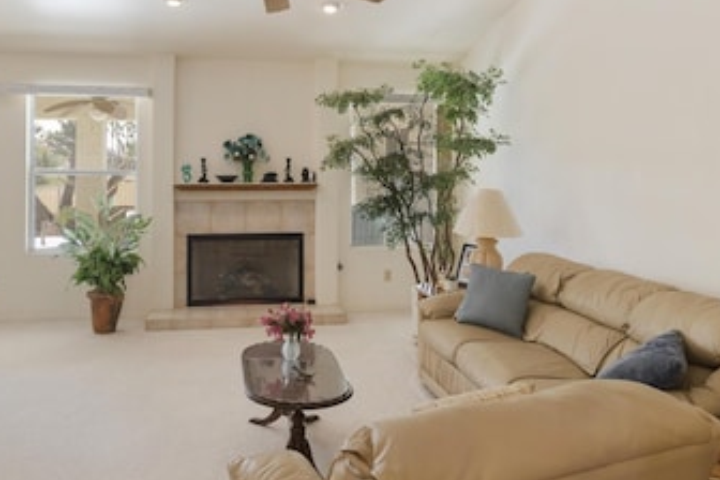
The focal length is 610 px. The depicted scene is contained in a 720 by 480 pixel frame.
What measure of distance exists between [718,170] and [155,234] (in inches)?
181

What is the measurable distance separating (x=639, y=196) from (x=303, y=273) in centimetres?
339

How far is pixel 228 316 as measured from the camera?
568 cm

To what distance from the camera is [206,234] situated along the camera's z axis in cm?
597

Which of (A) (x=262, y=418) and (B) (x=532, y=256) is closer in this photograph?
(A) (x=262, y=418)

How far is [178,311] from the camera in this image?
5.74 metres

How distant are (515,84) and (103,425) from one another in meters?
4.01

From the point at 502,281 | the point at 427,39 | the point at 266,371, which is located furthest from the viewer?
the point at 427,39

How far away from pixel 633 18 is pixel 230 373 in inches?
137

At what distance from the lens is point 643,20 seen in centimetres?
359

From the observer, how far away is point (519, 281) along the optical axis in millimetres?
3821

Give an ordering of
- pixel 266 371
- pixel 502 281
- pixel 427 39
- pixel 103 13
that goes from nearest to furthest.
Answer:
pixel 266 371 < pixel 502 281 < pixel 103 13 < pixel 427 39

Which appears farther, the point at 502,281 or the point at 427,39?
the point at 427,39

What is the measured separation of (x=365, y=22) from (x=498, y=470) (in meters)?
4.76

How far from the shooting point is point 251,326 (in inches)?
222

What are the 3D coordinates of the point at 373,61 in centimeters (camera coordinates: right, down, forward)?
(13, -186, 612)

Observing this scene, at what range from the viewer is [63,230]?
5.68 meters

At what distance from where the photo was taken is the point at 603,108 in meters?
4.01

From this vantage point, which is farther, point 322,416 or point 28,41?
point 28,41

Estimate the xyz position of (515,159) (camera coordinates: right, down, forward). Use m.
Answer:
(1.30, -0.70, 5.21)

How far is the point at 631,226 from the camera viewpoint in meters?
3.81

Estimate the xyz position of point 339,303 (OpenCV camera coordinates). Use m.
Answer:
(-0.23, 0.62, 6.24)

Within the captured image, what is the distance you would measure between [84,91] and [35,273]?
1.80m
